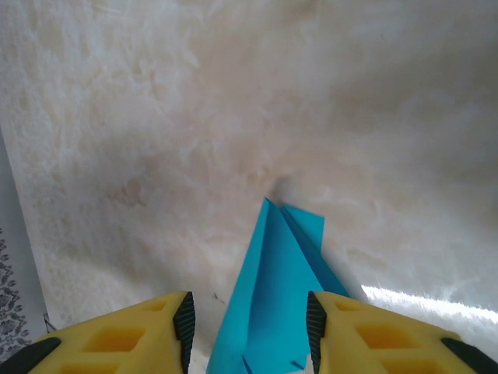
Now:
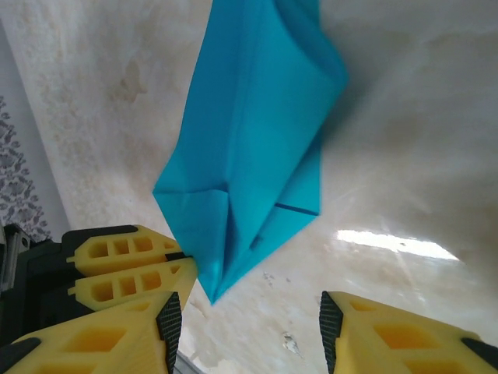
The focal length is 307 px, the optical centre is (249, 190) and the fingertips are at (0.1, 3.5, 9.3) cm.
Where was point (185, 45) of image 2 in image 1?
[185, 188]
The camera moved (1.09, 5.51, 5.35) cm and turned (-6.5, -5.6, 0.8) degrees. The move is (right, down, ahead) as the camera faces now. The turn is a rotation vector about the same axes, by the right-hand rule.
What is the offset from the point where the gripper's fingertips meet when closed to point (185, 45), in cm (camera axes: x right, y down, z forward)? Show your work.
Match in image 1: (185, 188)
Lens distortion: small
With the camera's turn undone = (185, 188) rotated by (6.5, 5.6, -0.8) degrees = (215, 154)
Shift in y = 154 - 45 = 109 px
Pixels from centre = 154 - 190 = -36 px
Depth = (focal length × move down - pixels from centre × move ahead) / shift = (307 × 5.51 - (-36) × 5.35) / 109 = (1691.57 - (-192.6)) / 109 = 1884.17 / 109 = 17.3 cm
Right of the camera = (x - centre x) × depth / focal length = (185 - 249) × 17.3 / 307 = -3.6 cm
Down from the camera = (y - centre y) × depth / focal length = (45 - 190) × 17.3 / 307 = -8.2 cm
Offset = (right, down, depth) - fingertips = (-3.6, -8.2, 17.3) - (0.1, 3.5, 9.3) = (-3.7, -11.7, 8.0) cm
Would closing now pinch that exact spot? no
